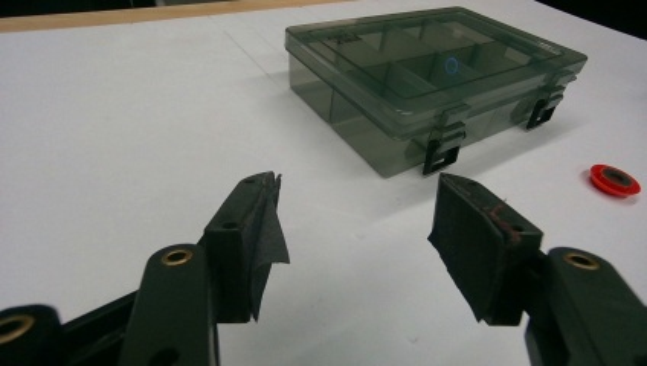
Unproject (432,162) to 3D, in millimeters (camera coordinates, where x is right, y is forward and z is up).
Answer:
(66, 201, 13)

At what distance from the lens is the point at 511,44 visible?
28.6cm

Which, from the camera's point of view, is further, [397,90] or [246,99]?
[246,99]

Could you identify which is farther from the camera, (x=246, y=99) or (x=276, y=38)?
(x=276, y=38)

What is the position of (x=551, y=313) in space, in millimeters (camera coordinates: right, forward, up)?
(43, 62, -25)

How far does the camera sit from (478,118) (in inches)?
8.57

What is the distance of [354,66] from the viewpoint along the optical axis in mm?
210

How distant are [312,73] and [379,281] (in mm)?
153

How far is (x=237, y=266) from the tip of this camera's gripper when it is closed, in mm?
52

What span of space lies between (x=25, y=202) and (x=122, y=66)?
15.4 centimetres

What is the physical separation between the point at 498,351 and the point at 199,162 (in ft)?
0.597

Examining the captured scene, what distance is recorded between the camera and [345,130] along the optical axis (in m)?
0.227

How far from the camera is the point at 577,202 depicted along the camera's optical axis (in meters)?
0.210

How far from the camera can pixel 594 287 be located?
58 mm

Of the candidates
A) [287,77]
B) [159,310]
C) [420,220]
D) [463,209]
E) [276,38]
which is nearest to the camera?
[159,310]

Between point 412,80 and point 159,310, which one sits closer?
point 159,310

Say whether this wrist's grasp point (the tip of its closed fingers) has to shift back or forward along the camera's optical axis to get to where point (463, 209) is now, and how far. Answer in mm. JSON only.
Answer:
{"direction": "back", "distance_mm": 30}

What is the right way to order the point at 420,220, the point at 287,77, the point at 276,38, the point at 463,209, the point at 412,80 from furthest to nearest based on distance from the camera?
the point at 276,38
the point at 287,77
the point at 412,80
the point at 420,220
the point at 463,209

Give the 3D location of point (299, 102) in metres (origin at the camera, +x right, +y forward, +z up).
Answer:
(-0.019, 0.261, 0.064)

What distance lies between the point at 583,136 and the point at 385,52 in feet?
0.579

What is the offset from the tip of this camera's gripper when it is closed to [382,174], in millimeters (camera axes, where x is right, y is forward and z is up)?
(27, 93, 13)

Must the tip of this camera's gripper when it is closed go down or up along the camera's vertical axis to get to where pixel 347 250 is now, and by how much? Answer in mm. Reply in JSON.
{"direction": "down", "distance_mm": 26}

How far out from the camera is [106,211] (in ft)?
0.549

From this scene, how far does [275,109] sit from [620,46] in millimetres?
503

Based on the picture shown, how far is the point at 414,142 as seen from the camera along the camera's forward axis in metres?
0.194

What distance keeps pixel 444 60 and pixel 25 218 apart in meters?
0.278

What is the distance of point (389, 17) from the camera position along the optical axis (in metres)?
0.290
